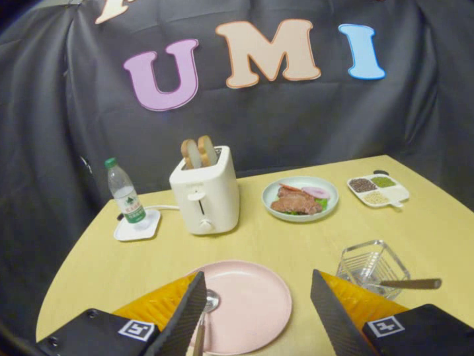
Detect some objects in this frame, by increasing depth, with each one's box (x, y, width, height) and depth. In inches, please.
pink plate: [191, 260, 101, 95]; 12.2 in
white toaster: [169, 146, 71, 89]; 17.4 in
plastic water bottle: [104, 158, 45, 72]; 18.4 in
bread slice: [181, 139, 21, 30]; 19.3 in
bread slice: [198, 135, 19, 32]; 19.4 in
cooked meat: [270, 187, 53, 28]; 20.2 in
white divided spice tray: [346, 174, 64, 34]; 20.7 in
white square coaster: [114, 209, 47, 33]; 20.9 in
colorful letter cutout: [124, 39, 74, 72]; 23.5 in
colorful letter cutout: [216, 19, 105, 70]; 23.6 in
light blue plate: [262, 176, 77, 46]; 24.0 in
colorful letter cutout: [338, 24, 48, 55]; 25.6 in

